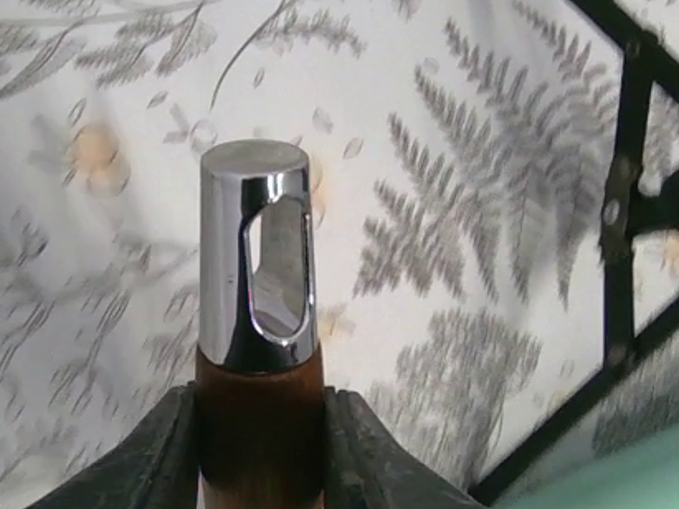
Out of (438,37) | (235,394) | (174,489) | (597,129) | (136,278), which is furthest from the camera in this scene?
(597,129)

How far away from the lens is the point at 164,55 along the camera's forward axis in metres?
0.187

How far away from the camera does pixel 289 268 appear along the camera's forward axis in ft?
0.374

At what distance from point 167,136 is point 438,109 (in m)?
0.087

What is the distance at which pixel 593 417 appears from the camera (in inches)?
10.02

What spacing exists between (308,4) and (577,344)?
0.474 feet

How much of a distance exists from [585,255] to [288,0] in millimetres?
133

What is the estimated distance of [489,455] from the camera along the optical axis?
233 millimetres

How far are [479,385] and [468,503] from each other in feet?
0.493

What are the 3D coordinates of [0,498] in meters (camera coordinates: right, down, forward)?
(-0.083, 0.059, 0.163)

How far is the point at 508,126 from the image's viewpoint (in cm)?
24.0

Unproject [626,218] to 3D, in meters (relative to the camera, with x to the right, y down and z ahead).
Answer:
(0.087, -0.010, 0.226)

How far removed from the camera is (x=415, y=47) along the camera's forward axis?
0.738 feet

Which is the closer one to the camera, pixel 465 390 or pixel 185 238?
pixel 185 238

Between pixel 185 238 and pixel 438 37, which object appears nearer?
pixel 185 238

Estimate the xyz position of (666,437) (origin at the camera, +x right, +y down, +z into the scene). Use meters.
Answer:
(0.111, 0.063, 0.246)

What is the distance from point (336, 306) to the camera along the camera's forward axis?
0.684ft

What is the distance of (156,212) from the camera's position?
18.4 cm

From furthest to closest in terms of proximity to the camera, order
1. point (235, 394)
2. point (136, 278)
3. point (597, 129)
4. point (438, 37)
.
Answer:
1. point (597, 129)
2. point (438, 37)
3. point (136, 278)
4. point (235, 394)

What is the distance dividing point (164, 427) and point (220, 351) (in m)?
0.016

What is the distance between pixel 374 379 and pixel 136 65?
111 mm

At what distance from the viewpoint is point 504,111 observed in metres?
0.240

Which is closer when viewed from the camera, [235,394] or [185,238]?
[235,394]
